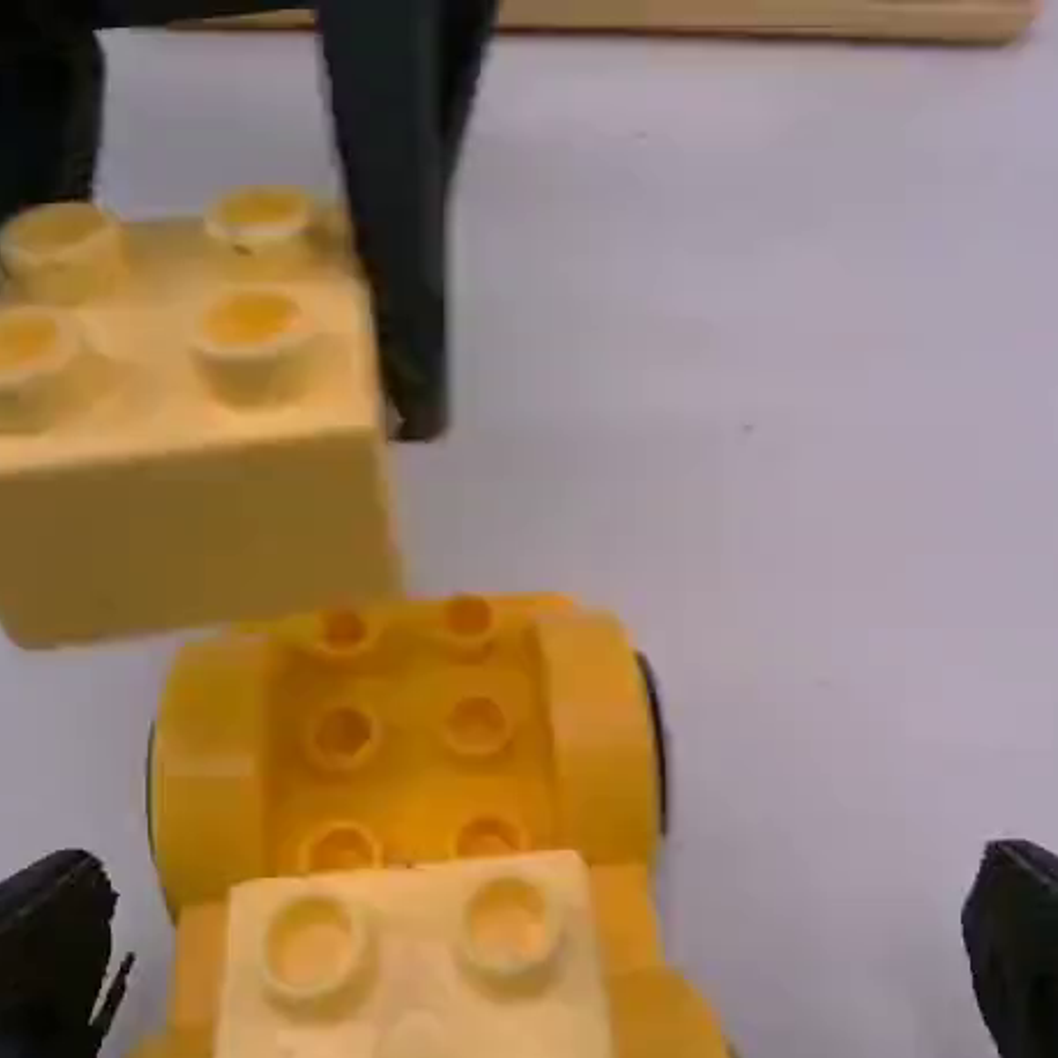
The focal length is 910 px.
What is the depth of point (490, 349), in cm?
20.9
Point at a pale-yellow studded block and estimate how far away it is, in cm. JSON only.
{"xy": [440, 982], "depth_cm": 7.5}
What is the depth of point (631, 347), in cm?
21.3
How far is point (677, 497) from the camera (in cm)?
17.8
